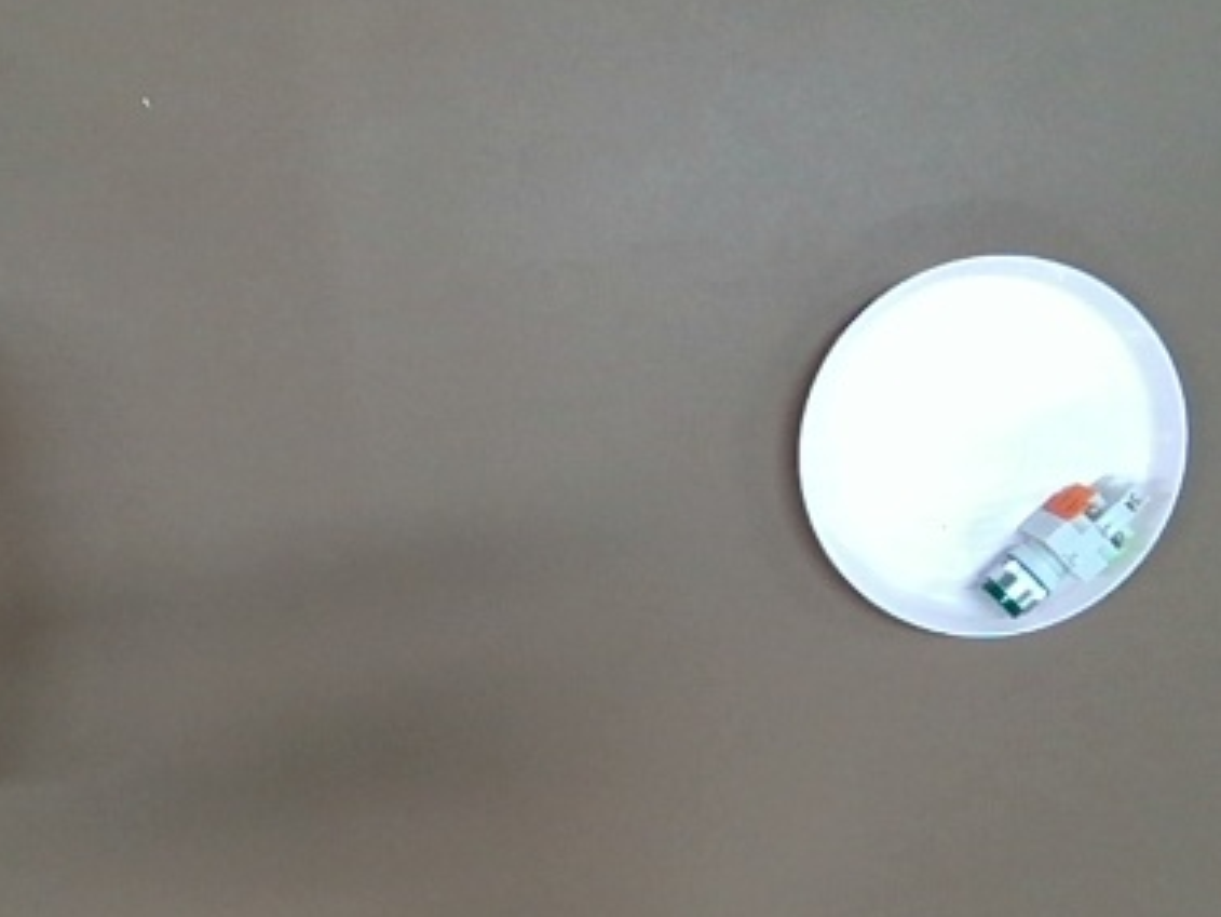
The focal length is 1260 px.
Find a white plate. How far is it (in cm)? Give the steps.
Position in the image: (999, 380)
Edge pixels: (801, 447), (1186, 447)
Size in the image = 1186 - 801 = 385 px
True size ≈ 18.5 cm
Depth = focal length × true size / size in the image = 1260 × 18.5 / 385 = 60.5 cm
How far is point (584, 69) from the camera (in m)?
0.602
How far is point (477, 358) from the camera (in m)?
0.628
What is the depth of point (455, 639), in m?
0.651
